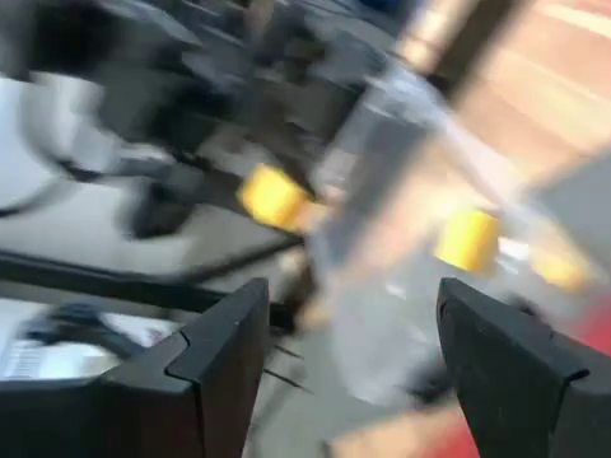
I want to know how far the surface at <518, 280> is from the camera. 40 centimetres
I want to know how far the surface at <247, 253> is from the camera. 67 centimetres
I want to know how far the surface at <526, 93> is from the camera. 44 centimetres
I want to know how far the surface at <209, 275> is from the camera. 65 centimetres
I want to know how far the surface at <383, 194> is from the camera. 63 centimetres
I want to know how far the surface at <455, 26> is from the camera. 57 centimetres
